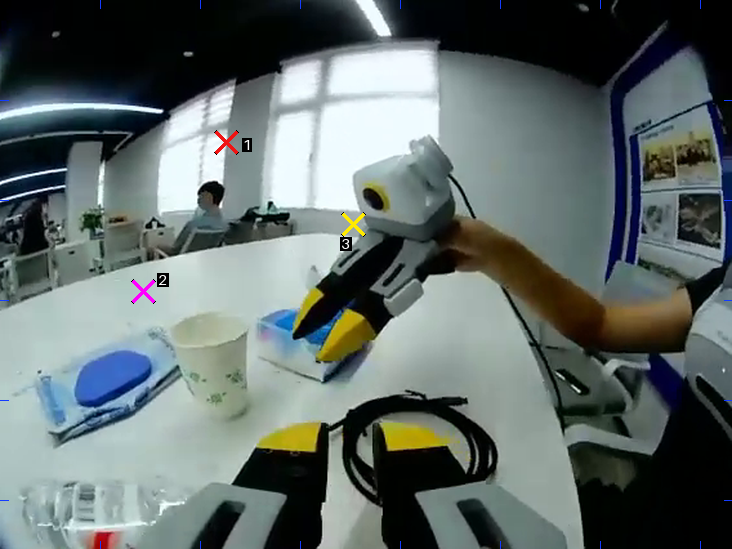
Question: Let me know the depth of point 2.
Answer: 1.6ft

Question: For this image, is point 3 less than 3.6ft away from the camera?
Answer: no

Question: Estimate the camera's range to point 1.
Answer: 9.2ft

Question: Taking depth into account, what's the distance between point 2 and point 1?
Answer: 10.2ft

